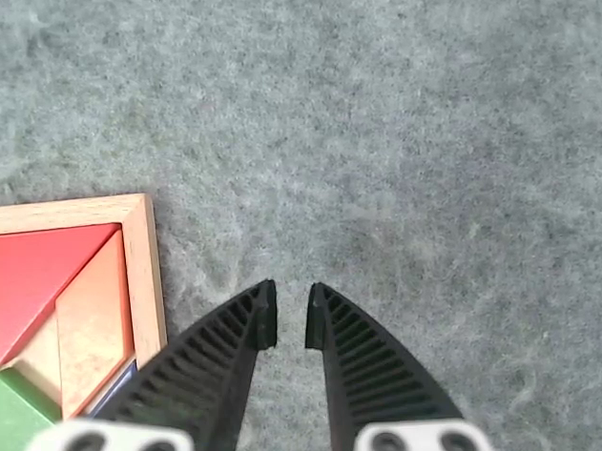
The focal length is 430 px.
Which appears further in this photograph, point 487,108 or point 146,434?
point 487,108

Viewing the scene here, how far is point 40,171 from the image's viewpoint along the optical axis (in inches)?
6.82

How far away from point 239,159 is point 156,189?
0.04 m

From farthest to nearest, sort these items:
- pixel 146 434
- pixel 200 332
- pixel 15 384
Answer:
1. pixel 15 384
2. pixel 200 332
3. pixel 146 434

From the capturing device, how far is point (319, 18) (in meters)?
0.18

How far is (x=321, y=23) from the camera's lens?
0.18m

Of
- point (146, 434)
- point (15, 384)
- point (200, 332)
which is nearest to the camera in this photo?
point (146, 434)

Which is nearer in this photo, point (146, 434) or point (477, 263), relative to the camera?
point (146, 434)

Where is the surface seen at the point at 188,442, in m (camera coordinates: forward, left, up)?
(0.073, 0.019, -0.037)

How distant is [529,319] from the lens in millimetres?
176

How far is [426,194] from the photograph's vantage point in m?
0.18

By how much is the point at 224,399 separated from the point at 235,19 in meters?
0.15

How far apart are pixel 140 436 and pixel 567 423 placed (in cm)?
17.7

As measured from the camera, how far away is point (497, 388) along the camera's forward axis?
0.572 ft

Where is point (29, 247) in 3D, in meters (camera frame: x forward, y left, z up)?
(0.163, 0.101, -0.008)

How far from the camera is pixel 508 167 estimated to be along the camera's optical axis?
0.585 ft

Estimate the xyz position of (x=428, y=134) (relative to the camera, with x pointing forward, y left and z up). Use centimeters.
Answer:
(17.8, -5.3, 3.8)

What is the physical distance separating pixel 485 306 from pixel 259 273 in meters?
0.09

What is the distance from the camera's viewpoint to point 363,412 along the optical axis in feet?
0.28

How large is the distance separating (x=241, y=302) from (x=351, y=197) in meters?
0.08

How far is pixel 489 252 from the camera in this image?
0.580 ft

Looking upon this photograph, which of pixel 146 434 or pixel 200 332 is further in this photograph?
pixel 200 332

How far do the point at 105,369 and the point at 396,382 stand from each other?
0.12 meters
